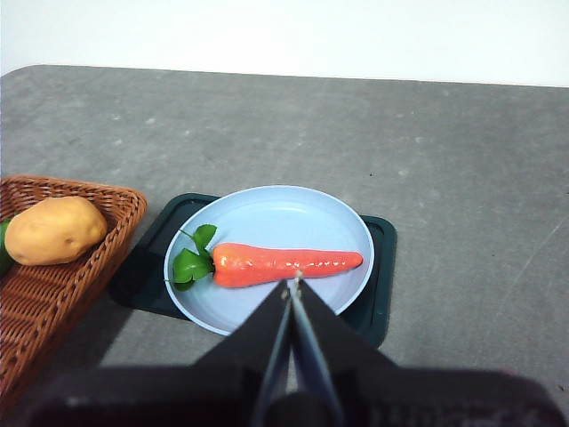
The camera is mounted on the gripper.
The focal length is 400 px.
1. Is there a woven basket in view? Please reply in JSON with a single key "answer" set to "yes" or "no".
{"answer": "yes"}
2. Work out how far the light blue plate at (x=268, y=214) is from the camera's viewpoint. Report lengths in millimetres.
445 mm.
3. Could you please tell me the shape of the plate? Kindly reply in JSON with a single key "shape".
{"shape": "round"}
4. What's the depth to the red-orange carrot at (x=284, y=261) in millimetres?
363 mm.
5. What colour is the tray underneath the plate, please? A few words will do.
Black or very dark
